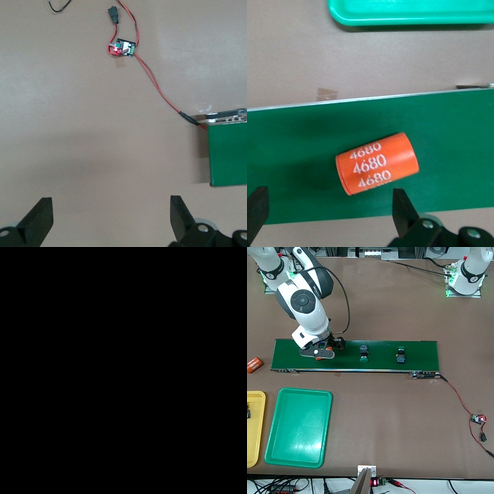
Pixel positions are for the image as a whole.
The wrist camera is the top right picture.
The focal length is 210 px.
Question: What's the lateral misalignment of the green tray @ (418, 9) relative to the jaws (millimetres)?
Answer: 112 right

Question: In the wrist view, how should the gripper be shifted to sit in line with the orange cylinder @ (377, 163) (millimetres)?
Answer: 44 right, then 3 up

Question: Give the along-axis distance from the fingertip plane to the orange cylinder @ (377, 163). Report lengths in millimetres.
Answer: 60

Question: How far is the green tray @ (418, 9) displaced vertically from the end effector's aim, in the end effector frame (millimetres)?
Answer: 192 up

